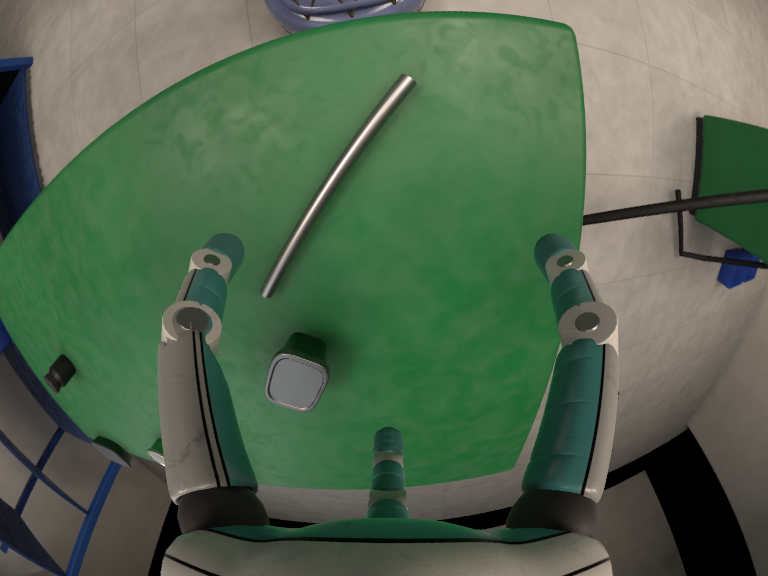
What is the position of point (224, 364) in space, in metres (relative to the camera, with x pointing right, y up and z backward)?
(-0.236, -0.113, -0.377)

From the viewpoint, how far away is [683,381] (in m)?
1.93

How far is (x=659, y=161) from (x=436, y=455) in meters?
1.71

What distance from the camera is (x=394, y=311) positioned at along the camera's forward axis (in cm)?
32.9

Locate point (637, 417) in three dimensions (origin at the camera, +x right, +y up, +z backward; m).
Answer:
(2.823, -1.442, -2.140)

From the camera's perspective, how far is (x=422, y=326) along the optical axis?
0.34 meters

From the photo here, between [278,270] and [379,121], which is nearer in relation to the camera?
[379,121]

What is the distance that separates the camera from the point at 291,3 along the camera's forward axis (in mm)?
536

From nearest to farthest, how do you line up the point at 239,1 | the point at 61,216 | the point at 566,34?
the point at 566,34, the point at 61,216, the point at 239,1

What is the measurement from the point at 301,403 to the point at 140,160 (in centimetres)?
35.5

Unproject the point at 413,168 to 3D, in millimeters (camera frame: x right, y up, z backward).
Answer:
(27, 109, -250)

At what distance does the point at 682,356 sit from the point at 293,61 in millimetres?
3426

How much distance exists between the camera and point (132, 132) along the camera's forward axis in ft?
0.69

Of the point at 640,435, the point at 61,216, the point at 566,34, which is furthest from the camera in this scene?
the point at 640,435

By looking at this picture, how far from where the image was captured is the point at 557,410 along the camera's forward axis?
0.169ft

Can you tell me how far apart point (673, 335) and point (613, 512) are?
16.097 feet

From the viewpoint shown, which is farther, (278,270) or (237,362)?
(237,362)

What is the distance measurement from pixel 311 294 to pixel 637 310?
203.9 centimetres

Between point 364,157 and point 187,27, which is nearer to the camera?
point 364,157

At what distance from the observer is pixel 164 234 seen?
0.28 m

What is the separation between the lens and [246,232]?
279 millimetres

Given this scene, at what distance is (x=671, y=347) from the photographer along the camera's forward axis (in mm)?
1604

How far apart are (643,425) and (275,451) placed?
13.454ft
